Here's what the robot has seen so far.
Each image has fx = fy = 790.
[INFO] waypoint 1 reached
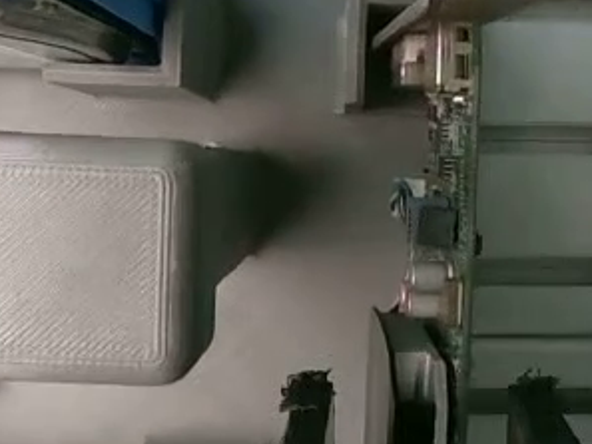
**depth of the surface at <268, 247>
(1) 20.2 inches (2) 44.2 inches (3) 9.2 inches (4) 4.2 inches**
(3) 9.2 inches

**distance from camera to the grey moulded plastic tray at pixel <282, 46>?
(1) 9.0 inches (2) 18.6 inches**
(1) 9.0 inches

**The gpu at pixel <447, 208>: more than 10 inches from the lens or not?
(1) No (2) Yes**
(1) No

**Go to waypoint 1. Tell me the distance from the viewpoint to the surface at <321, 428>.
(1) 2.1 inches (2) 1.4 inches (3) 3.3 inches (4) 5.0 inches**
(4) 5.0 inches

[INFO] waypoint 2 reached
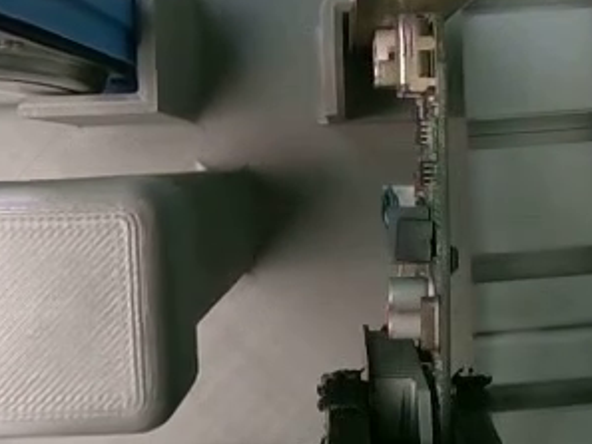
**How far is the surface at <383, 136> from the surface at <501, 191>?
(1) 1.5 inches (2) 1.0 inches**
(1) 1.5 inches

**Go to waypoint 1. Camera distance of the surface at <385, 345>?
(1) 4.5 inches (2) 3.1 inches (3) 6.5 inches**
(3) 6.5 inches

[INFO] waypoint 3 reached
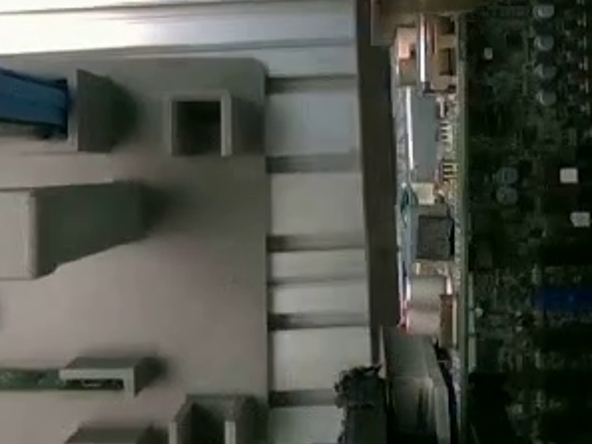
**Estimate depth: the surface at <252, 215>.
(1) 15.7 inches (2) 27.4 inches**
(1) 15.7 inches

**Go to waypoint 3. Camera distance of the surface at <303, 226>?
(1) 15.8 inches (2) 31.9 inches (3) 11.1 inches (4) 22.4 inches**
(1) 15.8 inches

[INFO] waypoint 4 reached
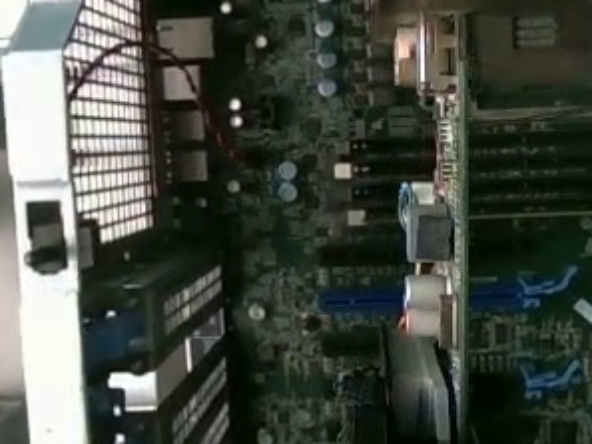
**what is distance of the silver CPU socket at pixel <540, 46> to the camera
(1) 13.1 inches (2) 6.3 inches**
(1) 13.1 inches

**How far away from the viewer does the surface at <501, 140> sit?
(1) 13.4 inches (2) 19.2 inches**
(1) 13.4 inches

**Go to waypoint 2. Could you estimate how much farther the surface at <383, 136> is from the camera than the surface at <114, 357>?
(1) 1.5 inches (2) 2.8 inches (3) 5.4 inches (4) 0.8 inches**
(3) 5.4 inches

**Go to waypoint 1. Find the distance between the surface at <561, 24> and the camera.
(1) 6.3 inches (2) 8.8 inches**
(2) 8.8 inches

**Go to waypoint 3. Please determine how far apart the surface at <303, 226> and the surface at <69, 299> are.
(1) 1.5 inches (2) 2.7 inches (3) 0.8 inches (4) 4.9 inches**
(4) 4.9 inches

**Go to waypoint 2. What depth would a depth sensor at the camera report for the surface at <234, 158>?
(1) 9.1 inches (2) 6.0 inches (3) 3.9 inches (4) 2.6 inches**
(1) 9.1 inches

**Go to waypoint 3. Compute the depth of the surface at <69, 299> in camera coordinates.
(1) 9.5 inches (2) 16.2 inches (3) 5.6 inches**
(2) 16.2 inches

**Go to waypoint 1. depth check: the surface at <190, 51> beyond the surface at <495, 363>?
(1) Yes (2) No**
(2) No

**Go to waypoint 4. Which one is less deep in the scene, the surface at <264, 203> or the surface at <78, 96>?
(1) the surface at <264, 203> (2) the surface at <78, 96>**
(2) the surface at <78, 96>

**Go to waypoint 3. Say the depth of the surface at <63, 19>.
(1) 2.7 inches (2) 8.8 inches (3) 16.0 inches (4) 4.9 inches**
(3) 16.0 inches

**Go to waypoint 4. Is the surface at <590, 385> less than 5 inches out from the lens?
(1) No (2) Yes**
(1) No

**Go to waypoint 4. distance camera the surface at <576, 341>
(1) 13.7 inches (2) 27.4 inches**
(1) 13.7 inches

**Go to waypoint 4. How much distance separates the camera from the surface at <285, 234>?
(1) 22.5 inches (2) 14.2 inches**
(2) 14.2 inches

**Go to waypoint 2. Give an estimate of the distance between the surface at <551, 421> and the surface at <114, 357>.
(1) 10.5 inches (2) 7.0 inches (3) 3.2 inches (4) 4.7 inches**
(2) 7.0 inches

